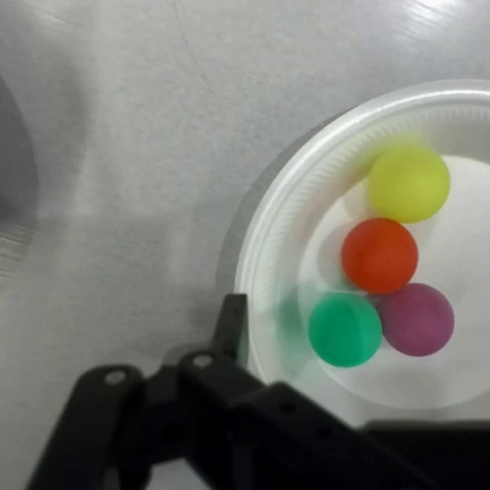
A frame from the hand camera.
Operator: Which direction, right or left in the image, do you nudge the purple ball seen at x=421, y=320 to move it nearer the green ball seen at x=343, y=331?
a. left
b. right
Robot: a.
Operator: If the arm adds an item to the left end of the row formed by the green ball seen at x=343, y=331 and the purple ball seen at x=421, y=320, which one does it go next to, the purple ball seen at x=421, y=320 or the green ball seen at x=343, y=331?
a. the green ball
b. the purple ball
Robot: a.
